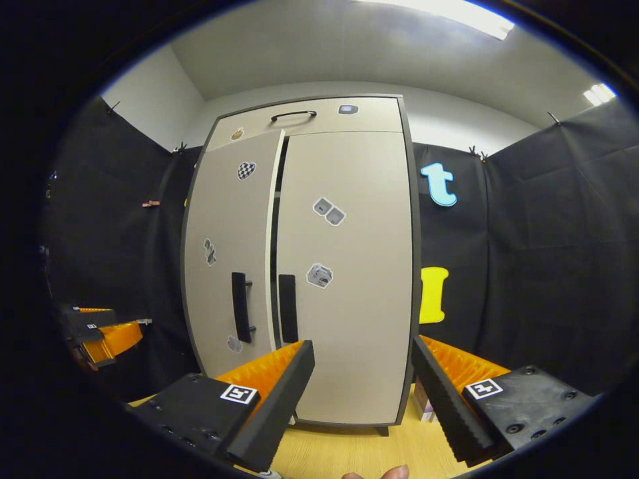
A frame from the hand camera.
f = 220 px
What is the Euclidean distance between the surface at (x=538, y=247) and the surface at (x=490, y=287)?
They're about 357 millimetres apart.

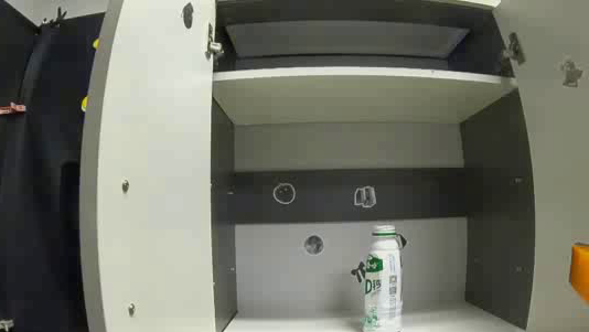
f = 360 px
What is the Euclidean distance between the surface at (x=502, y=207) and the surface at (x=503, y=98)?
They're about 219 millimetres apart.

